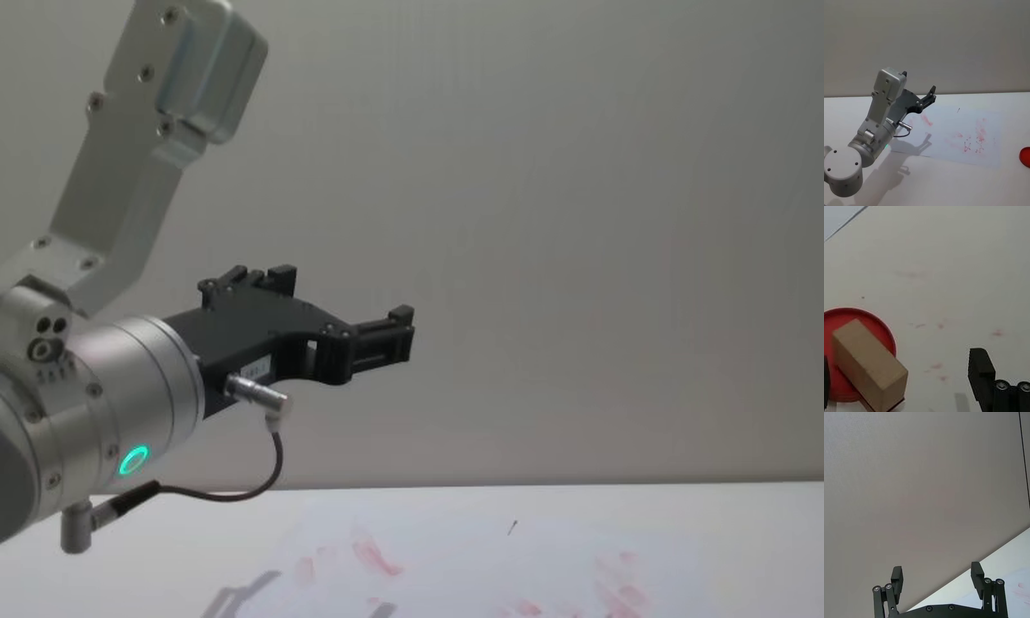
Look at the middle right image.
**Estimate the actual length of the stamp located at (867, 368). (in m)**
0.057 meters

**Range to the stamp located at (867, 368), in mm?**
180 millimeters

